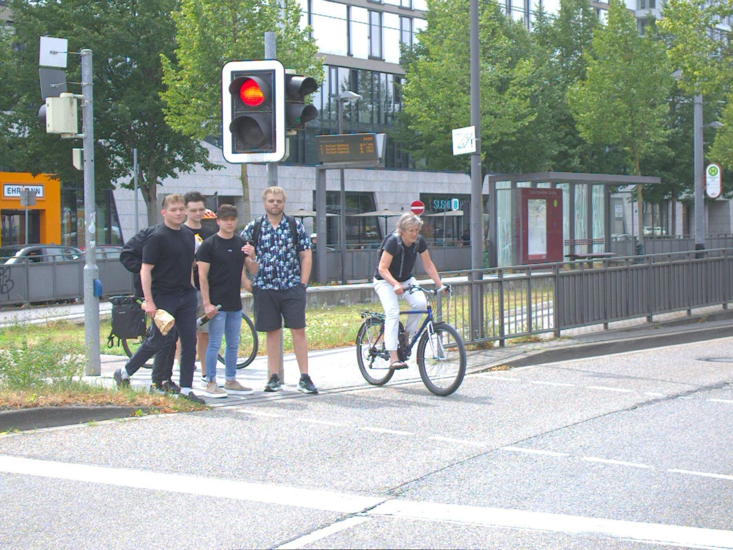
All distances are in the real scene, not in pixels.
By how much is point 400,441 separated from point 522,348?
750cm

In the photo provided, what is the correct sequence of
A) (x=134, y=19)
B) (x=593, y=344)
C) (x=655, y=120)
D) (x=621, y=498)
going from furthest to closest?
(x=655, y=120) > (x=134, y=19) > (x=593, y=344) > (x=621, y=498)

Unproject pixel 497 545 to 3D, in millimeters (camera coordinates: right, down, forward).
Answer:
(641, 1312, 7695)

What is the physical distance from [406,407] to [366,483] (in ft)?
13.4

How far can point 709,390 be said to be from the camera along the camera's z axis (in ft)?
51.1

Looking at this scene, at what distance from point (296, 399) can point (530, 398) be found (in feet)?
7.22

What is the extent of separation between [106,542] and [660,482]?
149 inches

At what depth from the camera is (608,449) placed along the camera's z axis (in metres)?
11.2

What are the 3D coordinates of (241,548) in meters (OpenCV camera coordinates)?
(-0.59, 1.29, 7.43)

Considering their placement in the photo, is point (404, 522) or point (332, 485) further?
point (332, 485)

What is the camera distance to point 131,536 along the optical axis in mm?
7663

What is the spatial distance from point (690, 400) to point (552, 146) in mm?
49065

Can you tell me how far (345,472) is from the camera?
9.95m

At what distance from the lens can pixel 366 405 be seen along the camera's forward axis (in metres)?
13.8

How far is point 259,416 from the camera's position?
497 inches

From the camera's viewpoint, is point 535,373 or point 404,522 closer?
point 404,522

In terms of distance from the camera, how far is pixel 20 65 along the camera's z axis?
4278 cm

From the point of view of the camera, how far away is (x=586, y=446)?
11.5 meters

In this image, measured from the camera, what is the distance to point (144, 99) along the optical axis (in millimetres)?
45966

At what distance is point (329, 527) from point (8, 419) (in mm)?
4032

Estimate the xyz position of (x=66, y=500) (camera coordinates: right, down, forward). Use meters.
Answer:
(-1.64, 1.22, 8.59)

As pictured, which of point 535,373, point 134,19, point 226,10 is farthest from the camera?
point 134,19
